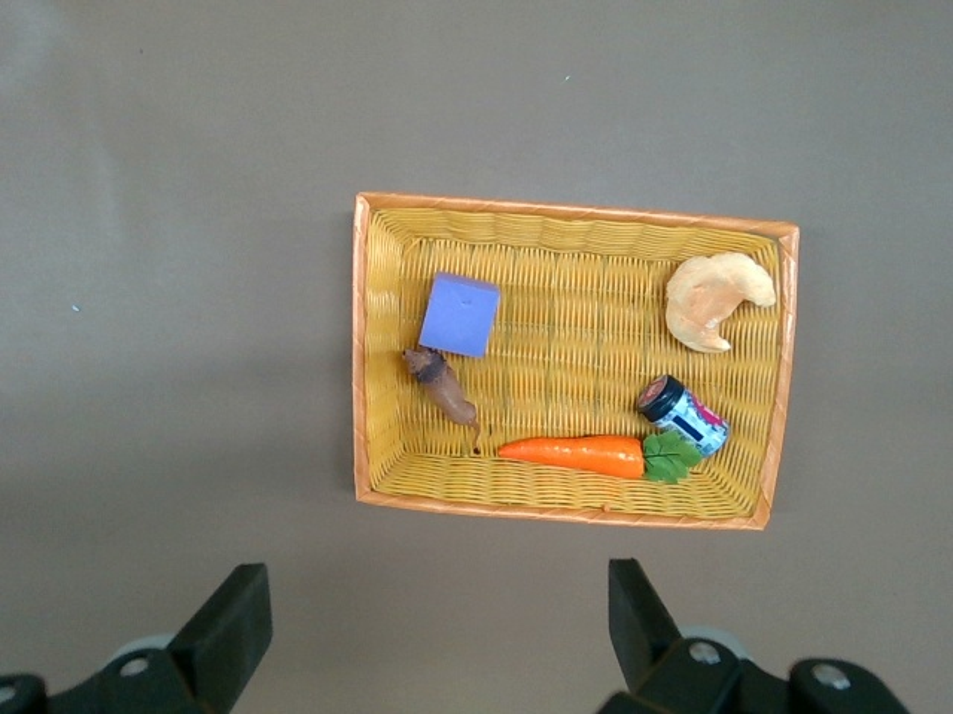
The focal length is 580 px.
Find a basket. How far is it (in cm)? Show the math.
Position in the image: (581, 338)
Opposite edges: (353, 349), (790, 378)
Span in the image = sqrt((790 - 353)**2 + (378 - 349)**2) = 438 px
Real span ~ 39.2 cm
Distance = focal length * real span / span in the image = 580 * 39.2 / 438 = 51.9 cm
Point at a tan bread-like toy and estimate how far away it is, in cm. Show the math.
Position in the image: (706, 290)
Opposite edges: (676, 337), (751, 259)
Span in the image = sqrt((751 - 676)**2 + (337 - 259)**2) = 108 px
Real span ~ 9.5 cm
Distance = focal length * real span / span in the image = 580 * 9.5 / 108 = 51.0 cm
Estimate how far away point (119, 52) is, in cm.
54.5
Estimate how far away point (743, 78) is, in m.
0.542
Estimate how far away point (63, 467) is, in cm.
60.2
